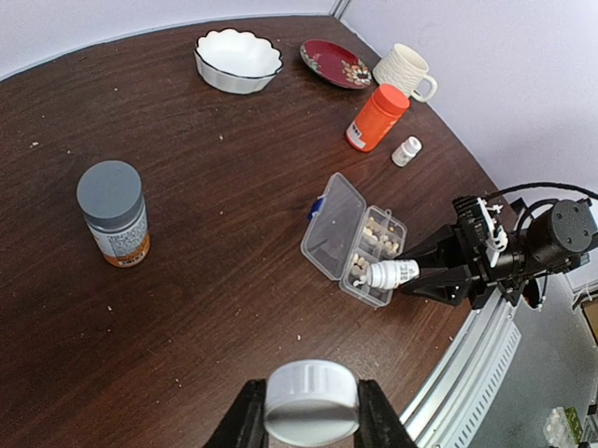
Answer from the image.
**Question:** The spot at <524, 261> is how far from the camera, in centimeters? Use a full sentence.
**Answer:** From where the picture was taken, the spot at <524, 261> is about 30.6 centimeters away.

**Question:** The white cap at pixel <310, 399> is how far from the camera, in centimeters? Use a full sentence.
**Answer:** From where the picture was taken, the white cap at pixel <310, 399> is about 7.3 centimeters away.

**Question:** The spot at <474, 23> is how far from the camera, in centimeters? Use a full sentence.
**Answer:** From where the picture was taken, the spot at <474, 23> is about 53.7 centimeters away.

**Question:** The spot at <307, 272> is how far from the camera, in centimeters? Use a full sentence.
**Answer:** From where the picture was taken, the spot at <307, 272> is about 35.8 centimeters away.

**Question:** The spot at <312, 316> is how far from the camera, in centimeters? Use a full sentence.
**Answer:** From where the picture was taken, the spot at <312, 316> is about 33.6 centimeters away.

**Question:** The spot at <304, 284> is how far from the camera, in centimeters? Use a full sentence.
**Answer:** From where the picture was taken, the spot at <304, 284> is about 34.9 centimeters away.

